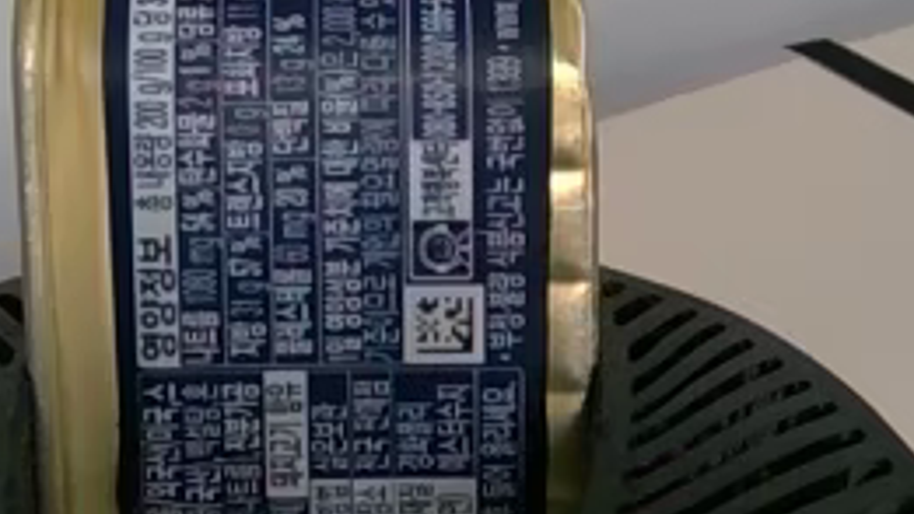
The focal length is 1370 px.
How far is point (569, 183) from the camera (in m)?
0.11
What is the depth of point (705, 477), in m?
0.10
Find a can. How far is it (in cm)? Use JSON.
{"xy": [309, 141], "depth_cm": 11.0}
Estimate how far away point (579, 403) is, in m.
0.11
